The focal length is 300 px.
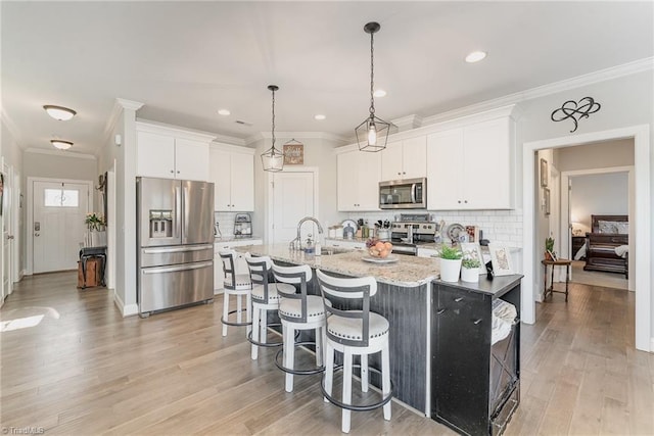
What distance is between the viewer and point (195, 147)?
4496mm

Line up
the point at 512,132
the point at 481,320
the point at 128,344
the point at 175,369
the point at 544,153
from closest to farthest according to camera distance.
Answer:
the point at 481,320 → the point at 175,369 → the point at 128,344 → the point at 512,132 → the point at 544,153

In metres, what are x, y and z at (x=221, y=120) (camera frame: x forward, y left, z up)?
(4.71, 1.65, 1.51)

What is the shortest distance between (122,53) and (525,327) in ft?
16.6

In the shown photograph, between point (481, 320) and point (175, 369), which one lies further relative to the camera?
point (175, 369)

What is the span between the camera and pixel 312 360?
2719mm

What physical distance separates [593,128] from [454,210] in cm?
172

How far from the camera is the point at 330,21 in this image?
2.26m

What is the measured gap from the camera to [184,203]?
13.8 feet

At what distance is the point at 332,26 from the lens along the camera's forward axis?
2312 millimetres

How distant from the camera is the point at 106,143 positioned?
17.9ft

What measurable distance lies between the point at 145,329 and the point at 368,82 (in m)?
3.76

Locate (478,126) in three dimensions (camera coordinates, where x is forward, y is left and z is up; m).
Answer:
(3.80, -1.90, 1.15)

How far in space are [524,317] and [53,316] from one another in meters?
5.94

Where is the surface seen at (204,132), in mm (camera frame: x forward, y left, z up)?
(5340, 2155, 1515)

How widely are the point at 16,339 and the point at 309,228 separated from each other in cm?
379

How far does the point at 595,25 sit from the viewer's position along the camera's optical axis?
232 centimetres

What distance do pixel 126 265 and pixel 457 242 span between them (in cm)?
443

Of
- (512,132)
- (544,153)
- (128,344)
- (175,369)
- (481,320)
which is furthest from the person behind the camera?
(544,153)

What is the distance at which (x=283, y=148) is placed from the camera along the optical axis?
5.38 metres

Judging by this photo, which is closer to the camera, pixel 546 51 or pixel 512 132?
pixel 546 51

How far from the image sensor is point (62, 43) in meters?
2.53

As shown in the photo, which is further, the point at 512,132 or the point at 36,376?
the point at 512,132
